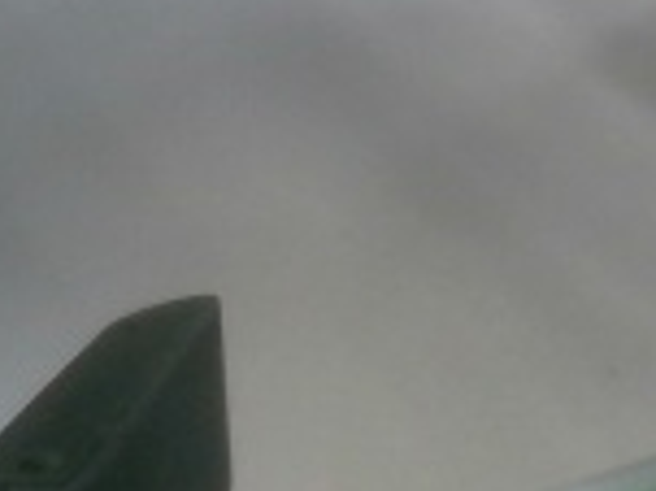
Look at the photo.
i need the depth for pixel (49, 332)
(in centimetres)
The depth is 24.3 cm.
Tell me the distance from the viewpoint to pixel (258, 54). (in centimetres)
That's 30.8 cm.
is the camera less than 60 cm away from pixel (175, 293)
Yes.
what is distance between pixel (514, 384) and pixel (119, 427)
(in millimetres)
It comes to 144 mm.
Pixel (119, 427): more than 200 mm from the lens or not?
No.
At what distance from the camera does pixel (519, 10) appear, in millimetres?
Approximately 302 mm.
